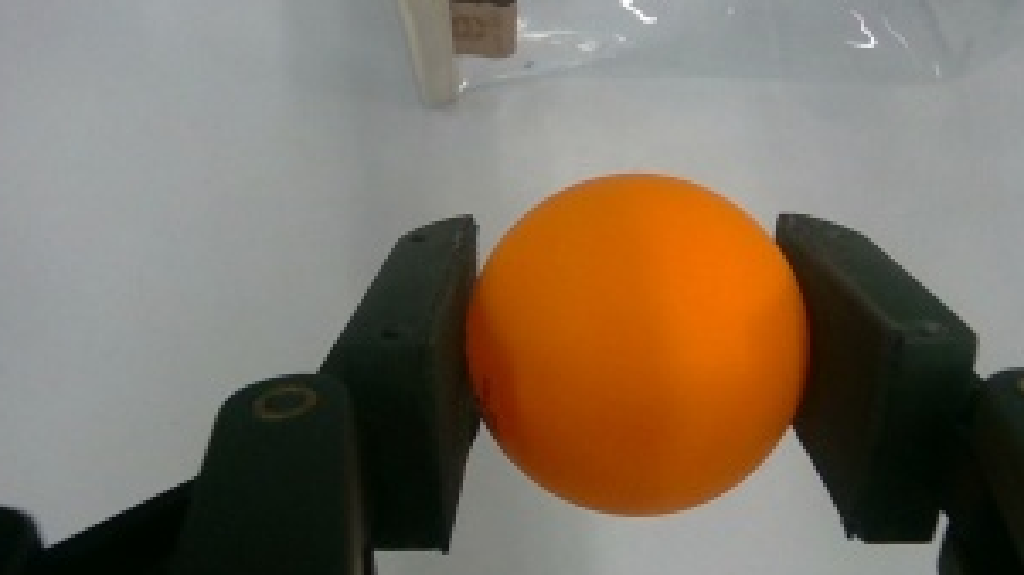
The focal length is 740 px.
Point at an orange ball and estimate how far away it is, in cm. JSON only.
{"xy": [637, 345], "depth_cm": 7.8}
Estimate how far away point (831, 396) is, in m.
0.086
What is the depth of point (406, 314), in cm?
7.9
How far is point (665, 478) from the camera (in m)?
0.082
